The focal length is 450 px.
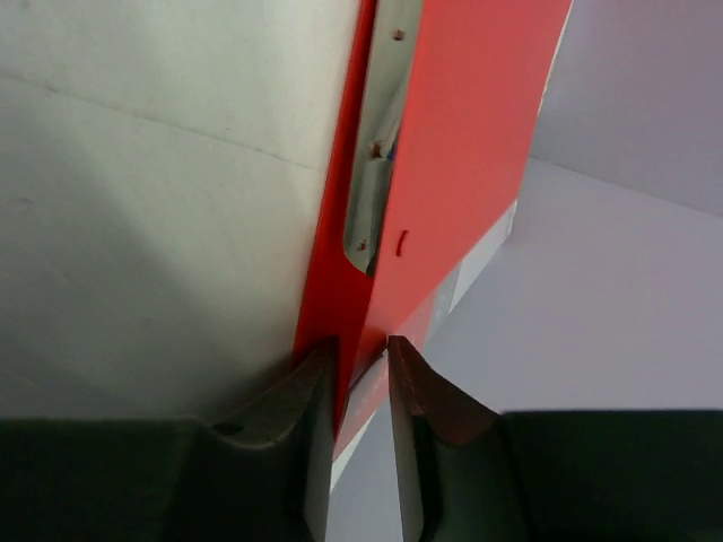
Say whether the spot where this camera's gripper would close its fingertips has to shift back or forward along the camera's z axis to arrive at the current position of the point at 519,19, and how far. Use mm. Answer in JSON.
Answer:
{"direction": "forward", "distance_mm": 32}

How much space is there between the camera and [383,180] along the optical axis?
10.7cm

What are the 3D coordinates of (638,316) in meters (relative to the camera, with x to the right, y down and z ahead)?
(0.224, 0.035, 0.363)

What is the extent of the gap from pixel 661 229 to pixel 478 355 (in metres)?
0.23

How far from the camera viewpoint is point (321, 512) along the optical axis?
91 millimetres

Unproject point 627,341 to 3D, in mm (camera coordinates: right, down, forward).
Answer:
(208, 54, 352)

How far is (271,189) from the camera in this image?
0.283ft

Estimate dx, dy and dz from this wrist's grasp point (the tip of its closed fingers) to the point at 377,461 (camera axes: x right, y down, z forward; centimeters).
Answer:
(0.9, 10.5, 15.5)

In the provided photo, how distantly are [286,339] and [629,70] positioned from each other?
0.40m

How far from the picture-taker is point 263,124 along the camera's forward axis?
0.248 feet

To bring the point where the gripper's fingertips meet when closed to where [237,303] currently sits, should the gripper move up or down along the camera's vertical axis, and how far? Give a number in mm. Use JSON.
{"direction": "up", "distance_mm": 17}

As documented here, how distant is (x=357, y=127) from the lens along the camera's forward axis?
0.11 meters

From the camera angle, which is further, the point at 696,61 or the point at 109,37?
the point at 696,61

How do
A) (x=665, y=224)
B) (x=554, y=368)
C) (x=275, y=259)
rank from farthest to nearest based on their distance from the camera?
(x=665, y=224) → (x=554, y=368) → (x=275, y=259)

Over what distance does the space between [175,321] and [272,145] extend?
36 mm

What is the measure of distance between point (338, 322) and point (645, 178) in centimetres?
43.2

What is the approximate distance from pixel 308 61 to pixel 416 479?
0.239 ft

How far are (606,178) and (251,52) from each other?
0.47 metres

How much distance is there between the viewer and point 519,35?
19.1 cm

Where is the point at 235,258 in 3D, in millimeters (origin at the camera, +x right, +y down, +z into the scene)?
(-25, -3, 85)

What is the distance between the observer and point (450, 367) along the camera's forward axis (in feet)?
1.13

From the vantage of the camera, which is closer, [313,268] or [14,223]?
[14,223]

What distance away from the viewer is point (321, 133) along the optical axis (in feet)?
0.31

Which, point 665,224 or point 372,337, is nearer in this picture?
point 372,337

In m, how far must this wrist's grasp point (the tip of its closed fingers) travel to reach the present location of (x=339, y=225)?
0.05

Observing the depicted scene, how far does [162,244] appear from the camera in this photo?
0.07 meters

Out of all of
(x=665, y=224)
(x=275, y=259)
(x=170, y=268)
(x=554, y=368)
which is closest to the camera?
(x=170, y=268)
